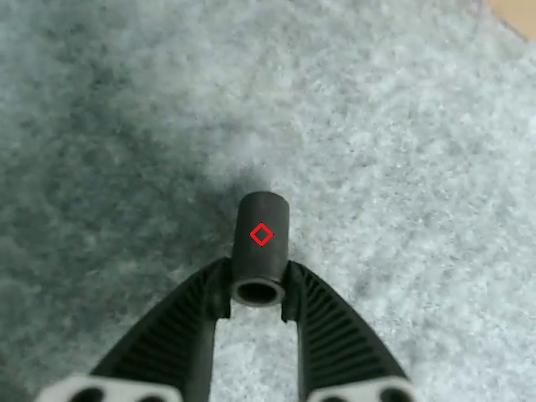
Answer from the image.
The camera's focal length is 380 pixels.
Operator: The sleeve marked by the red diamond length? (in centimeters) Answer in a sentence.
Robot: I'd guess 3.8cm.
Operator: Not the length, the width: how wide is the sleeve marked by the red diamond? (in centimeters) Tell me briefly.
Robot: Probably around 1.8cm.
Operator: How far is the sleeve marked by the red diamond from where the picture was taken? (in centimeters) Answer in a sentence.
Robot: It's roughly 11.9cm from the lens.
